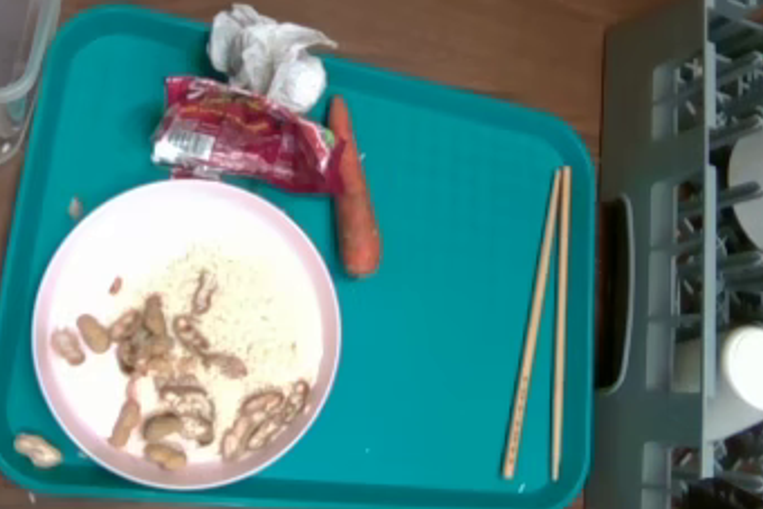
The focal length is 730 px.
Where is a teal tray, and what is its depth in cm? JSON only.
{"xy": [443, 429], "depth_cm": 51.1}
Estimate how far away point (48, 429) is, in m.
0.422
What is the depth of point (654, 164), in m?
0.552
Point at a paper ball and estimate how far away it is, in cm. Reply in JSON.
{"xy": [265, 54], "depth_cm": 45.1}
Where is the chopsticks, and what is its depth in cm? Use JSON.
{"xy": [537, 328], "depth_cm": 55.1}
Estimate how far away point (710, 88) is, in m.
0.518
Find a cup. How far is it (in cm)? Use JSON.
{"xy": [761, 375], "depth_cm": 47.4}
